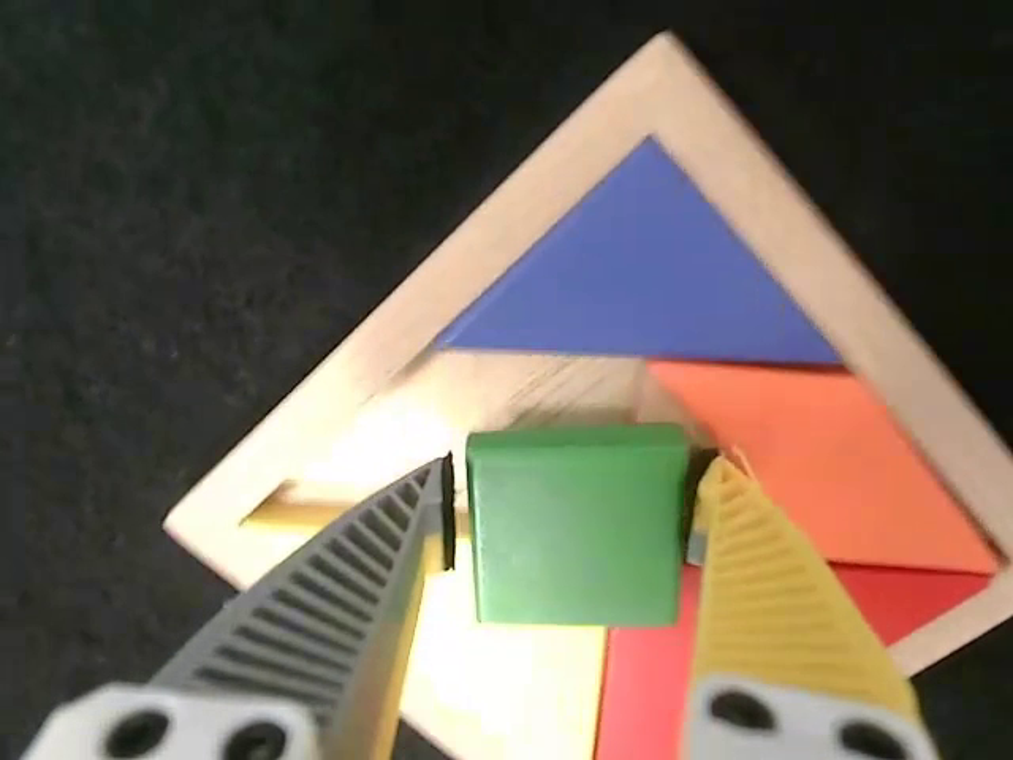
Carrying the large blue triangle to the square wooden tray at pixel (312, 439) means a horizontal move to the left in the frame.
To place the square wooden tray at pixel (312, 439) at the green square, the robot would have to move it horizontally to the right in the image.
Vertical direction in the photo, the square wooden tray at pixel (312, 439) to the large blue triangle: up.
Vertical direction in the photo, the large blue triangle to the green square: down.
